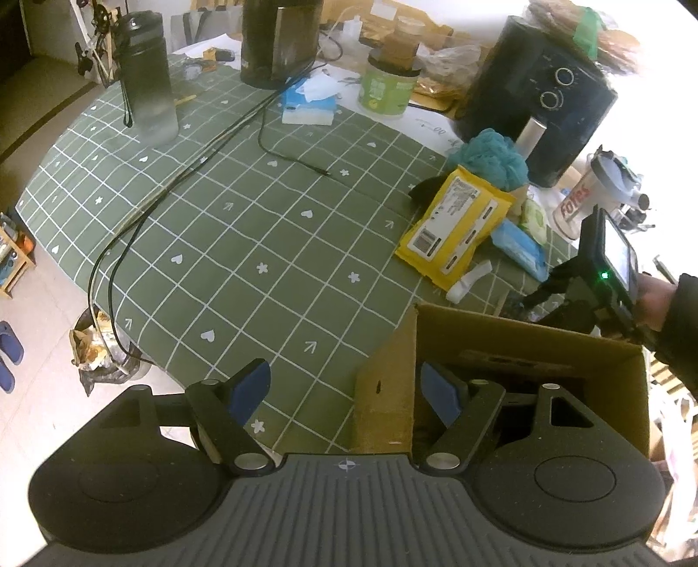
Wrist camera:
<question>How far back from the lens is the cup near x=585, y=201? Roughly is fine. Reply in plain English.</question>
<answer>41 cm.</answer>
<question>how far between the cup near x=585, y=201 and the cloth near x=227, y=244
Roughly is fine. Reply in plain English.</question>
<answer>They're about 54 cm apart.</answer>
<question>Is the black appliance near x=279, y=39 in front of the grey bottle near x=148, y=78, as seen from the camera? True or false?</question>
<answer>False</answer>
